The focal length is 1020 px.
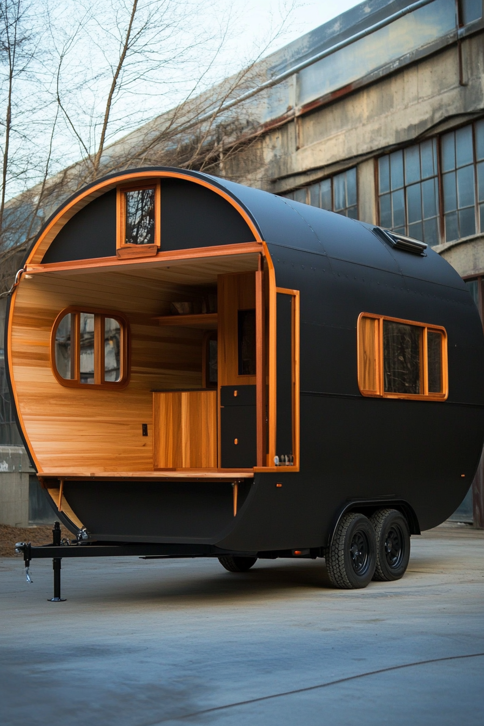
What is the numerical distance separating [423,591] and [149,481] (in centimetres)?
297

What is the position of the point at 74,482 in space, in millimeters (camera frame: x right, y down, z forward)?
(-1684, 1199, 10227)

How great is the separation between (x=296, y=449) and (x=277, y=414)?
0.44 m

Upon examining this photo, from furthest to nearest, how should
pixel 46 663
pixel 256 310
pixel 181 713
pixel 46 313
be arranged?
pixel 46 313, pixel 256 310, pixel 46 663, pixel 181 713

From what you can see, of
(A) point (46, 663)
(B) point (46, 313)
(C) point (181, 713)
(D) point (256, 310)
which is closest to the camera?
(C) point (181, 713)

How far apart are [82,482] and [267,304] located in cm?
257

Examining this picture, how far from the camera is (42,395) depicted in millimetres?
10383

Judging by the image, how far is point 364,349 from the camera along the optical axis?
34.6 feet

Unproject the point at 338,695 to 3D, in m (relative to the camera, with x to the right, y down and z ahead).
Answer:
(0.54, 1.85, 5.66)

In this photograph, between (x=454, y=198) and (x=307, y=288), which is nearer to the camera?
(x=307, y=288)

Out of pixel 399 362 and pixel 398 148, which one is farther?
pixel 398 148

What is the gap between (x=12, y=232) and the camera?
16297 mm

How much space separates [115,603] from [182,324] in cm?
349

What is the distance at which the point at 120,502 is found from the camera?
1007cm

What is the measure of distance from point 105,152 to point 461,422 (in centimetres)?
829

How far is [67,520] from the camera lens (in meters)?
10.1

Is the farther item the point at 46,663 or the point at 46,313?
the point at 46,313

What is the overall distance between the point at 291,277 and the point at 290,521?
2245 millimetres

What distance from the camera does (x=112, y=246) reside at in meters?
10.1

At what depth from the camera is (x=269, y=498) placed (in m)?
9.01

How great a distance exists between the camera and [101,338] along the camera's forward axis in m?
11.2

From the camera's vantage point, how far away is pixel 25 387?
10.2 meters

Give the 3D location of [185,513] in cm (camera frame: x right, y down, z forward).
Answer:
(-54, 143, 962)
